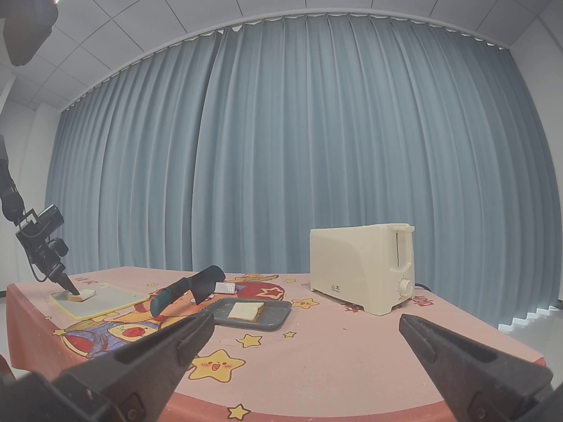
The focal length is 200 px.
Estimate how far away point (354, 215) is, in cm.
120.1
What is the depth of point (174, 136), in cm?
129.8
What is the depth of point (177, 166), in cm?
127.8
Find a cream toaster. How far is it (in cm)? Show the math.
Position in the image: (365, 266)
Edges: (361, 226), (362, 307)
Size in pixels = √((362 − 361)² + (307 − 226)²) = 81 px
True size ≈ 15.0 cm
Depth = focal length × true size ÷ size in pixels = 200 × 15.0 ÷ 81 = 37.0 cm
